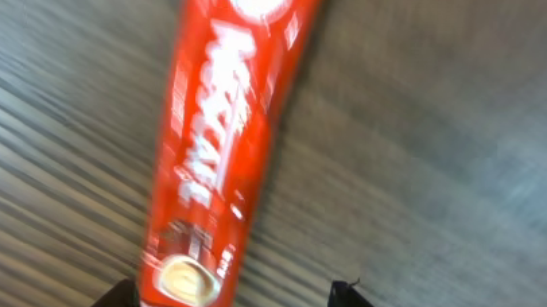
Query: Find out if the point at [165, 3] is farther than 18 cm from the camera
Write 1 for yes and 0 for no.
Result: 0
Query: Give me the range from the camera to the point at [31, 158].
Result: 12.5 cm
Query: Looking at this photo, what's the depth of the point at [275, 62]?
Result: 10.4 cm
